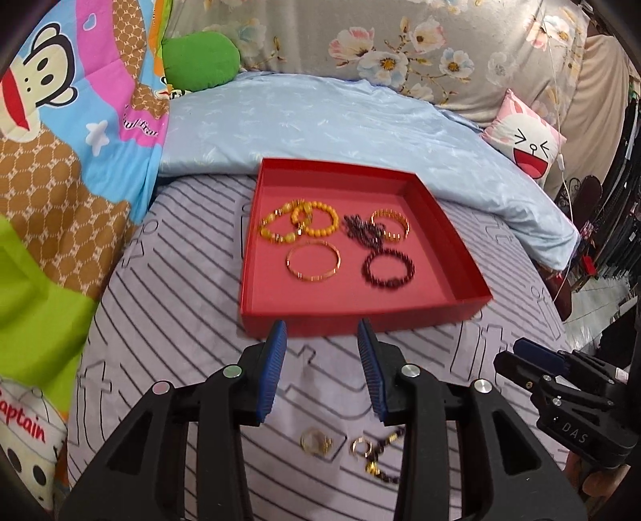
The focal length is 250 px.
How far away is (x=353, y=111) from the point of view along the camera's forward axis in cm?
59.6

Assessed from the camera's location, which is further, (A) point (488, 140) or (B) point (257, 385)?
(A) point (488, 140)

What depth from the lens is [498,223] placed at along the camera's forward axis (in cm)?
41.7

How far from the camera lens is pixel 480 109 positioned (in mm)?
840

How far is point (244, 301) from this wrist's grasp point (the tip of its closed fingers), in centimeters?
7.3

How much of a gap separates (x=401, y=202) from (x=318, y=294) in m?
0.228

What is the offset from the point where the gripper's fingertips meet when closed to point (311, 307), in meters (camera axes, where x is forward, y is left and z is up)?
(0.102, 0.008, -0.010)

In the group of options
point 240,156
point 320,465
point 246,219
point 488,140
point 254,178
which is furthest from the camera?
point 488,140

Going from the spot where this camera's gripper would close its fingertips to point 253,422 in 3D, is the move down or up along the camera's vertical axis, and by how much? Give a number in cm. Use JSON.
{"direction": "down", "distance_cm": 1.7}

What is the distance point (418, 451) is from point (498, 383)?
246mm

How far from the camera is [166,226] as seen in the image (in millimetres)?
270

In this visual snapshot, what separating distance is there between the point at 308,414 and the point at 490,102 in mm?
1366

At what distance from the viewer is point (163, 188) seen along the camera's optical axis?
0.335 metres

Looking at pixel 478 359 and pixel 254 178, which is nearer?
pixel 478 359

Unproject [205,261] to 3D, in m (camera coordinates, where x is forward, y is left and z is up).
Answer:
(0.248, 0.125, -0.001)

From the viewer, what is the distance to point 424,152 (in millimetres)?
478

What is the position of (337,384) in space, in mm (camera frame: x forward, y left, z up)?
(188, -14, -103)

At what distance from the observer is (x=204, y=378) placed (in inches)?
6.74

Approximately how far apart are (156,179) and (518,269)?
0.633 metres

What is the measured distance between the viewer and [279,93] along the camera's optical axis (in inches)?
24.54

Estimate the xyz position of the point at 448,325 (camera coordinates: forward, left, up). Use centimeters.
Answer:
(23.8, -14.0, -7.1)

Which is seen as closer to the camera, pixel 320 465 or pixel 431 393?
pixel 431 393

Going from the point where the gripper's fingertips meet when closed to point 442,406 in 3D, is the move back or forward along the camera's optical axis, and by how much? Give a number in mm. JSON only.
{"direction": "back", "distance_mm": 74}

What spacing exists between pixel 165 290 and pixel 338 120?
501 millimetres

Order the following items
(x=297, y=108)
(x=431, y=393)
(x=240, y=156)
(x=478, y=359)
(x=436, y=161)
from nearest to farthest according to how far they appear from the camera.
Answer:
(x=431, y=393), (x=478, y=359), (x=240, y=156), (x=436, y=161), (x=297, y=108)

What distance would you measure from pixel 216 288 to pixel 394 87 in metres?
1.131

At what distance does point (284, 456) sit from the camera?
5.60 inches
